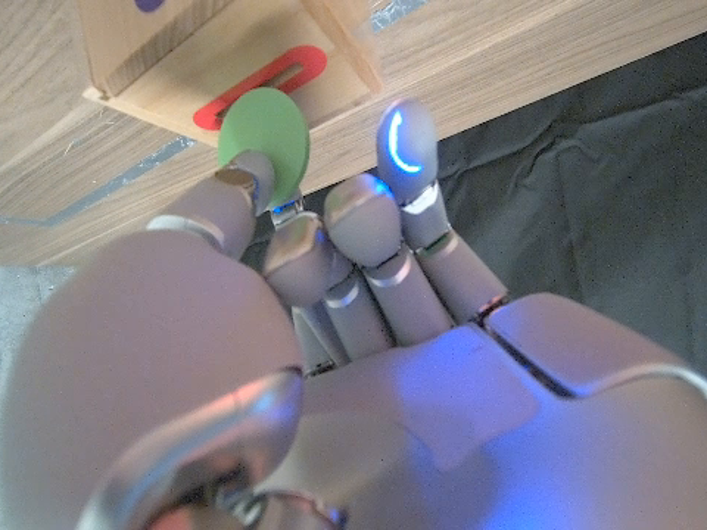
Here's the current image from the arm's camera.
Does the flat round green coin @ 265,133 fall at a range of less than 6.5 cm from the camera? no
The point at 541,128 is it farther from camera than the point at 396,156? yes
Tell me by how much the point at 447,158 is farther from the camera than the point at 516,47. by 16.3 cm
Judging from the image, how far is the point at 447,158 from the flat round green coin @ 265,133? That's roughly 40.5 cm.
